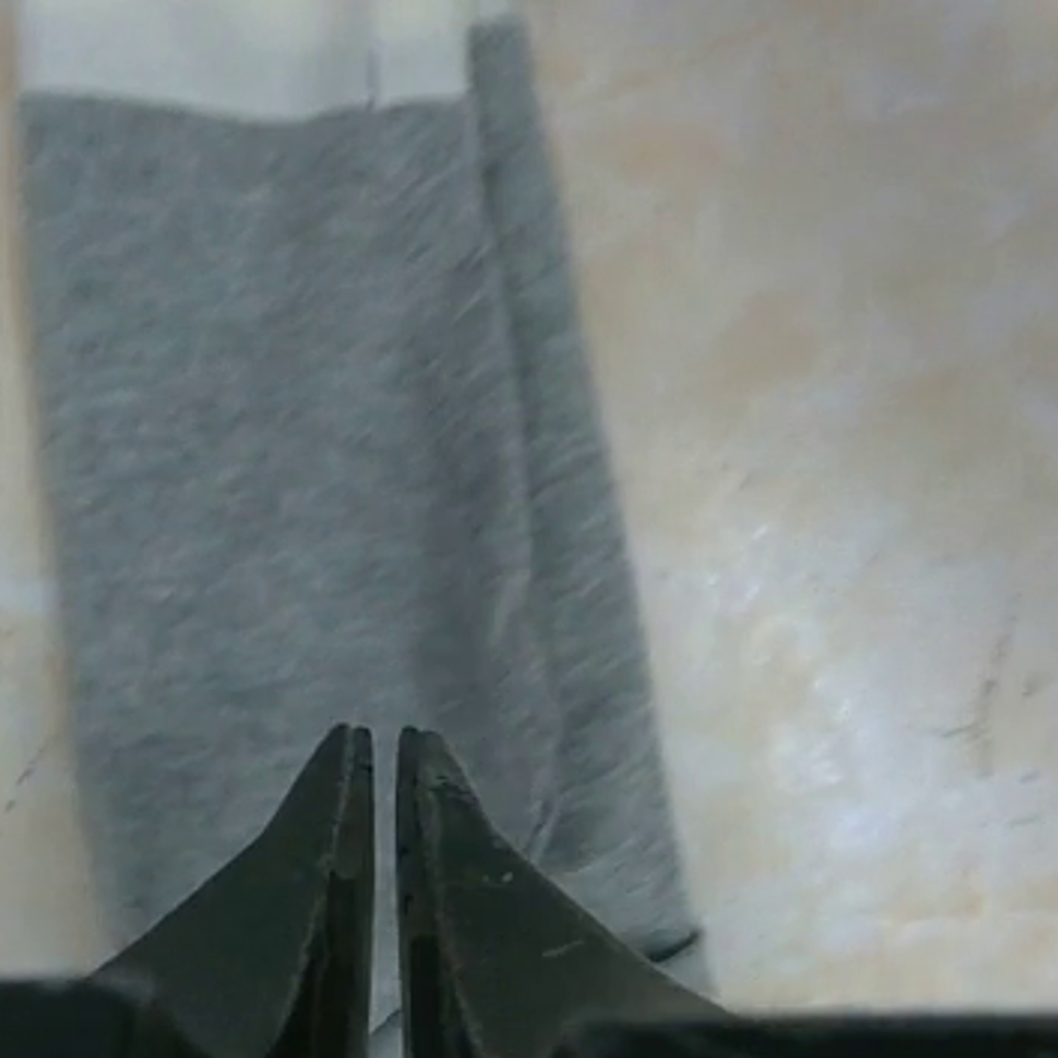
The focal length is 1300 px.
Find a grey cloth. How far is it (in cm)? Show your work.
Location: (340, 549)
Edges: (58, 568), (609, 485)
Size in the image = √((609 − 58)² + (568 − 485)²) = 557 px
Actual size ≈ 9.0 cm
Distance = focal length × actual size / size in the image = 1300 × 9.0 / 557 = 21.0 cm
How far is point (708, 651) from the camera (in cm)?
22.1
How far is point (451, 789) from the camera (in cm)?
12.0
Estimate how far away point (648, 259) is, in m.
0.219
